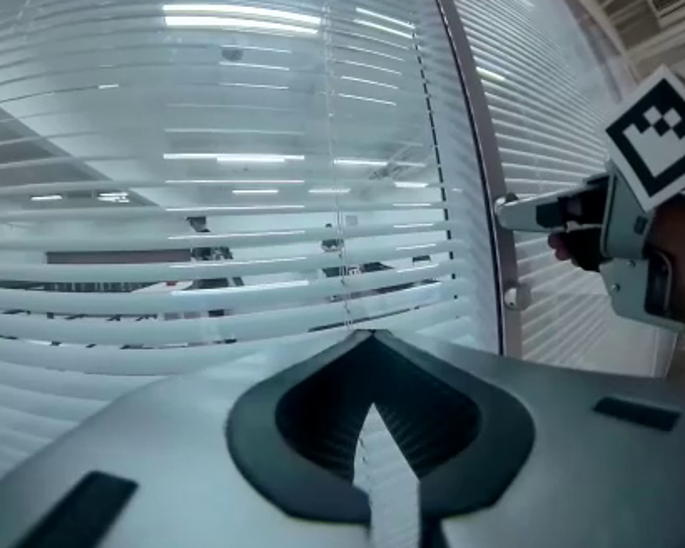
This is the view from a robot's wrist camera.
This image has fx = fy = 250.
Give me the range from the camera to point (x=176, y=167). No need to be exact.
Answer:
0.15 meters or so.
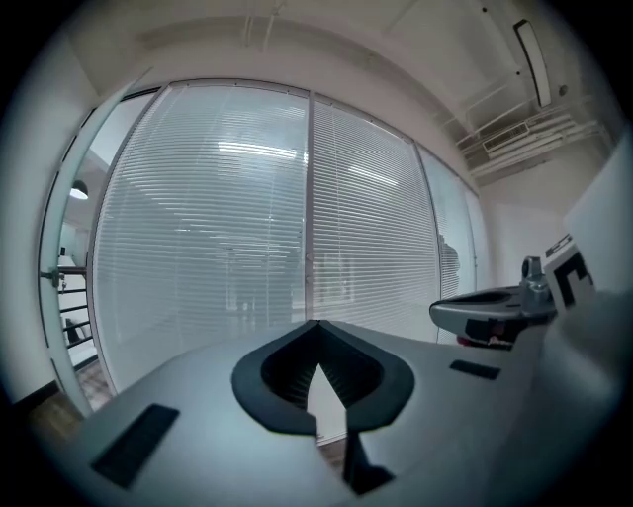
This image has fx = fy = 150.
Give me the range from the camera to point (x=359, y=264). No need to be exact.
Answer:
0.71 meters or so.
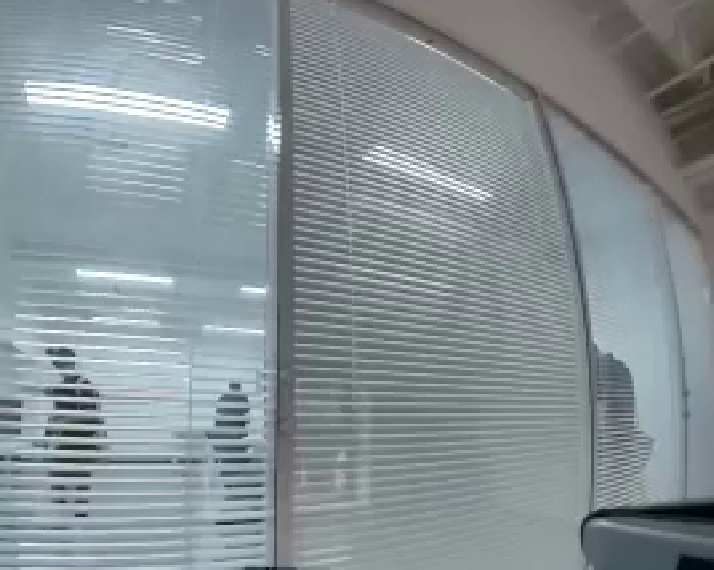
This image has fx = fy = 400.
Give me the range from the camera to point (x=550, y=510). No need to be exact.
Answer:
1.01 meters or so.
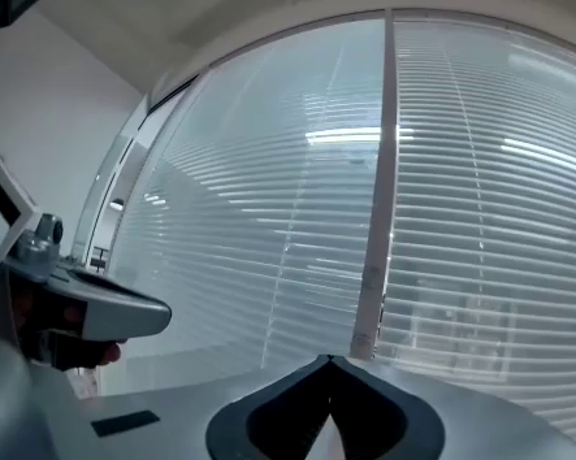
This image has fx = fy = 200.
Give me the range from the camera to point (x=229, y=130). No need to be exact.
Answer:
0.59 meters or so.
